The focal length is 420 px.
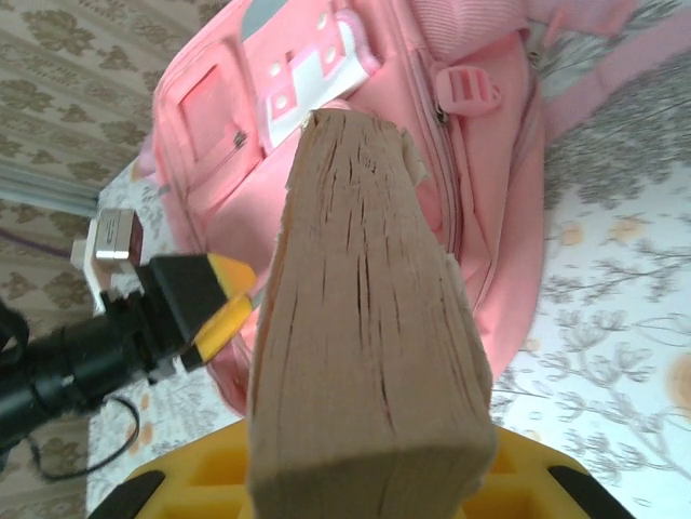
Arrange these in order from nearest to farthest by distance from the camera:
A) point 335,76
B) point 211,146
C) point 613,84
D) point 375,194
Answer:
point 375,194, point 613,84, point 335,76, point 211,146

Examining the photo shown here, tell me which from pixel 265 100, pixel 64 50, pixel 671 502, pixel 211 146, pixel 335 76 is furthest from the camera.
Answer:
pixel 64 50

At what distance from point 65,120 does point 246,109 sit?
1.421ft

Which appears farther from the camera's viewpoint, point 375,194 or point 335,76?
point 335,76

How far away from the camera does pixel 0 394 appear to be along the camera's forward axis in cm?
25.4

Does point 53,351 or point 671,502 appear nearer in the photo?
point 671,502

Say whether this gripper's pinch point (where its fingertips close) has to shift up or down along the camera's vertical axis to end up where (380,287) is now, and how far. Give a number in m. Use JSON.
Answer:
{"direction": "up", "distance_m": 0.031}

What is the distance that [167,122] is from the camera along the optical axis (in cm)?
45.0

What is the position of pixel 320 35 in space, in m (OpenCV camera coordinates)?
(-0.022, -0.173, 0.325)

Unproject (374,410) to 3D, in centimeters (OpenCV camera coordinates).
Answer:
(0.3, 1.8, 5.1)

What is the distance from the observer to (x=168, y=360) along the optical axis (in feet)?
0.890

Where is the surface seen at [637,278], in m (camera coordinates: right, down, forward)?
(0.159, 0.011, 0.230)

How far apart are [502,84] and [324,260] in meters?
0.254

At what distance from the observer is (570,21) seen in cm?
27.4

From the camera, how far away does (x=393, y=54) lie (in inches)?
11.07

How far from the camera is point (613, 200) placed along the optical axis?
24.3 centimetres

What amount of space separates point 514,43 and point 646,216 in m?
0.138

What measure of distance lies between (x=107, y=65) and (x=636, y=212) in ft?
2.040

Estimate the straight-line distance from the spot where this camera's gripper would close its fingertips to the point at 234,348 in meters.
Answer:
0.320

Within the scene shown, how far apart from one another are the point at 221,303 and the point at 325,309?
0.751 feet

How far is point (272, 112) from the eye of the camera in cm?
35.3

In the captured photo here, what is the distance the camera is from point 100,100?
1.995ft

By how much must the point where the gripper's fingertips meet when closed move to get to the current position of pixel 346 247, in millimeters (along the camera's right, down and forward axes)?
(-2, -38, -24)

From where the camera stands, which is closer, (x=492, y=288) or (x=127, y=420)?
(x=492, y=288)

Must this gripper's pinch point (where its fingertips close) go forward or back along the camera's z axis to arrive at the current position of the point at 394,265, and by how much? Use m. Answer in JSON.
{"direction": "back", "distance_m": 0.026}

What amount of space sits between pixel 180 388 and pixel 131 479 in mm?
486

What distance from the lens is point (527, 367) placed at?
10.21 inches
